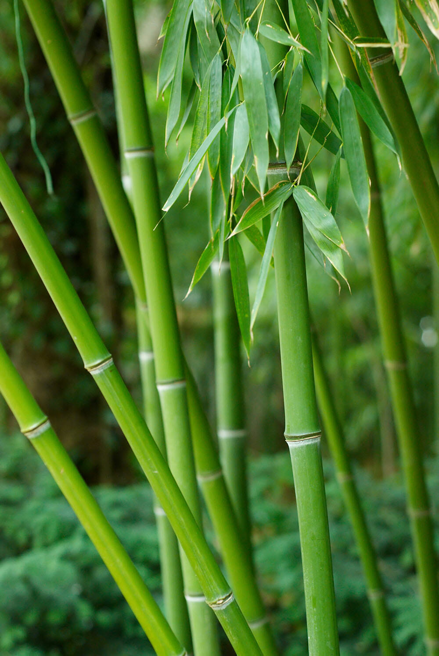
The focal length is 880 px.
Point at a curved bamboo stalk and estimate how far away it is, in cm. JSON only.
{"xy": [229, 396], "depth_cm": 128.4}
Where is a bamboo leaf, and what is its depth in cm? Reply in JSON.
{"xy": [256, 104], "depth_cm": 77.0}
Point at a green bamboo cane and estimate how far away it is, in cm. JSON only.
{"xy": [156, 289], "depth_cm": 95.4}
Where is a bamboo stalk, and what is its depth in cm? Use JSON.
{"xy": [162, 519], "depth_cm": 120.2}
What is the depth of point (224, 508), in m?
1.051
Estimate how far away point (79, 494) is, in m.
0.882
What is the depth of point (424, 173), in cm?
93.9
